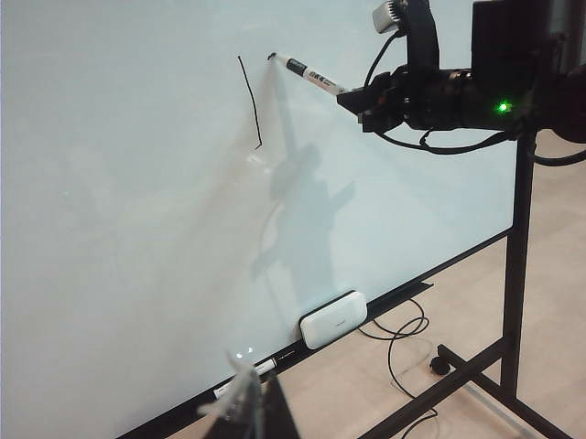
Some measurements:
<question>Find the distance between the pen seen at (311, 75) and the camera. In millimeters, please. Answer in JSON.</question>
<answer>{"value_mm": 529}</answer>
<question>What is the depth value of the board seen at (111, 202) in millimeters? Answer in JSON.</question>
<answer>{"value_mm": 513}</answer>
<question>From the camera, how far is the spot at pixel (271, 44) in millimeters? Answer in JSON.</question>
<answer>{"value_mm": 545}</answer>
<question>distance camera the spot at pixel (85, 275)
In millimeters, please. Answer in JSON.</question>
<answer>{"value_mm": 525}</answer>
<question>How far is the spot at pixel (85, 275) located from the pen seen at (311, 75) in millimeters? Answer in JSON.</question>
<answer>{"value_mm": 382}</answer>
